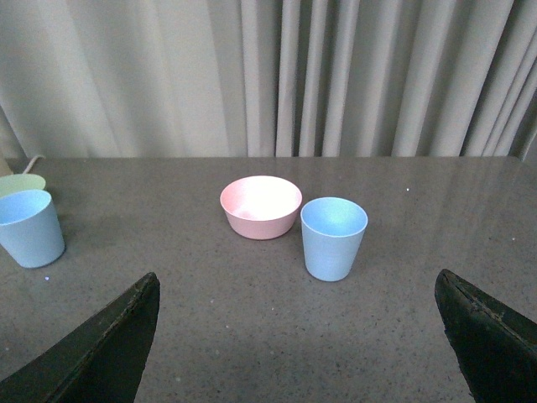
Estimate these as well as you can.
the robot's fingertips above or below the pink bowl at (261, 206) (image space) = below
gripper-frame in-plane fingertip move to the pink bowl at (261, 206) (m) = left by 0.021; down by 0.204
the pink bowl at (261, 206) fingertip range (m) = 0.446
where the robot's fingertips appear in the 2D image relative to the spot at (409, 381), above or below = above
